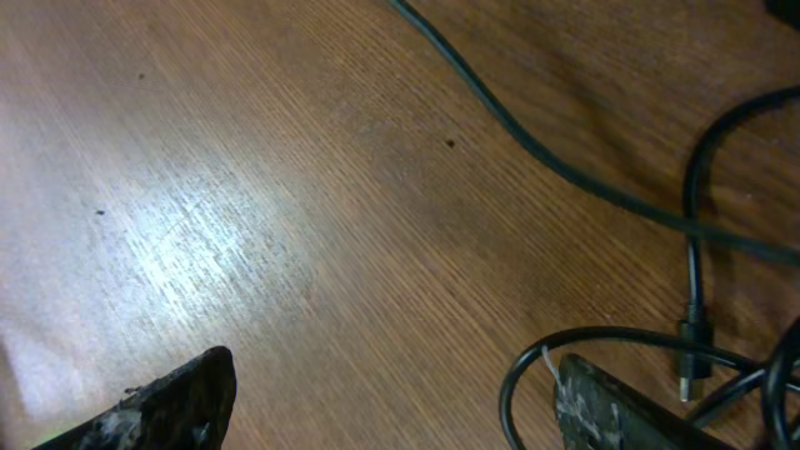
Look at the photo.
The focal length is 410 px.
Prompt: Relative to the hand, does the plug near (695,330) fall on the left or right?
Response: right

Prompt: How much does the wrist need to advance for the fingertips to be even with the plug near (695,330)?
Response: approx. 0.025 metres

